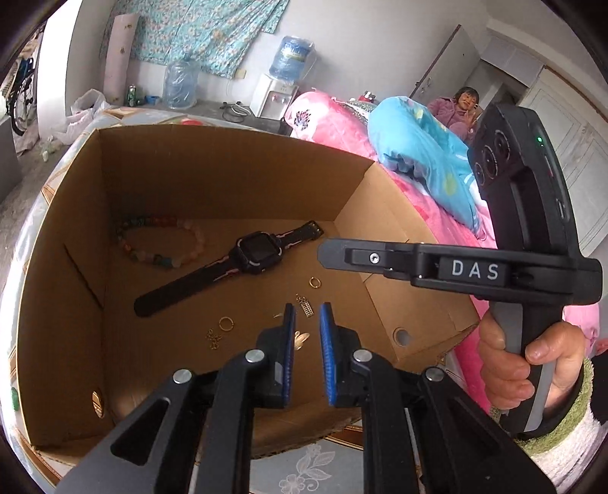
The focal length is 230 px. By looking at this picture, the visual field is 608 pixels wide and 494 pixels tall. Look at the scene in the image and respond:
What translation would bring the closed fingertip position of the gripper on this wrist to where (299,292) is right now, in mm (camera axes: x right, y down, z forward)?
(-5, 2, 109)

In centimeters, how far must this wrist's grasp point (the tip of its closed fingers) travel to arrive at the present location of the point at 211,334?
9.5

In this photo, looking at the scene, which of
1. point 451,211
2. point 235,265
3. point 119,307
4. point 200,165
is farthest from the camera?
point 451,211

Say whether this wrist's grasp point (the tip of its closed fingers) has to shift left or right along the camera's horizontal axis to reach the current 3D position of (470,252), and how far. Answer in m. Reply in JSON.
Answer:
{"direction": "right", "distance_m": 0.058}

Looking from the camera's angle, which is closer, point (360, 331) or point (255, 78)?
point (360, 331)

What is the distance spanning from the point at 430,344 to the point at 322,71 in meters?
2.14

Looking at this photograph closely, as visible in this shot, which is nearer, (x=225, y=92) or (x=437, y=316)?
(x=437, y=316)

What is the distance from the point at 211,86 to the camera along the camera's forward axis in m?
1.42

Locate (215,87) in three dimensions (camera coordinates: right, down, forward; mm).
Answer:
(-732, -1383, 1449)

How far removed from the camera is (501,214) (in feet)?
0.36

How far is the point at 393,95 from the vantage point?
72.14 inches

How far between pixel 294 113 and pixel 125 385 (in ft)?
2.88

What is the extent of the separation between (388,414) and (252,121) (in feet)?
6.19

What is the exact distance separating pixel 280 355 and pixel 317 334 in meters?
0.14

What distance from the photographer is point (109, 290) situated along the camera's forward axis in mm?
153

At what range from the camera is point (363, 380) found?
0.07 meters

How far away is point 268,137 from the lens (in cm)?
19.4

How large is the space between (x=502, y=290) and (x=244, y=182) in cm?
23.0

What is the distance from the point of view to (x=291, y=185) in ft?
0.82

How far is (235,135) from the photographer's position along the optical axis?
0.18 meters

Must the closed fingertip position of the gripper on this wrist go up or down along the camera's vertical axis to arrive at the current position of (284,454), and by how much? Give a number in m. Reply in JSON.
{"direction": "down", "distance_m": 0.125}

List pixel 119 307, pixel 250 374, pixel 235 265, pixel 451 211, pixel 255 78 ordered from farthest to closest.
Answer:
pixel 255 78, pixel 451 211, pixel 235 265, pixel 119 307, pixel 250 374

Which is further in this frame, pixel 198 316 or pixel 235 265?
pixel 235 265

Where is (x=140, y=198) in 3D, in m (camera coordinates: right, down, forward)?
(-0.164, -0.057, 0.186)

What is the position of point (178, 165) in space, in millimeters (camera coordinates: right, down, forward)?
(-115, -83, 179)

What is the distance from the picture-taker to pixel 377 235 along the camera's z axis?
263mm

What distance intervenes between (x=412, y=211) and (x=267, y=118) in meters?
1.88
